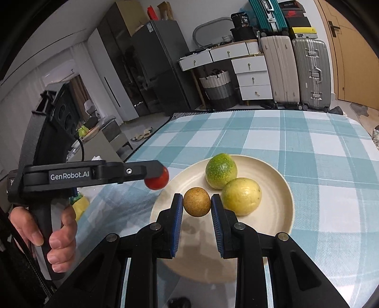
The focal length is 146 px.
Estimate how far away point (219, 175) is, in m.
0.204
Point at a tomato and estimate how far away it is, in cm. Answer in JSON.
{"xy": [157, 180], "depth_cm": 16.2}
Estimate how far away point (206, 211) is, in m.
0.118
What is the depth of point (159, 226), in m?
0.078
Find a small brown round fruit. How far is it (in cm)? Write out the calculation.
Position in the image: (197, 202)
Opposite edges: (196, 186), (196, 217)
Span in pixels = 217 − 186 = 31 px
Actual span ≈ 2.6 cm
Distance from the camera = focal length × actual span ÷ span in pixels = 146 × 2.6 ÷ 31 = 12.2 cm
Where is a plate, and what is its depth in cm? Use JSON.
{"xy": [279, 213], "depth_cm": 15.4}
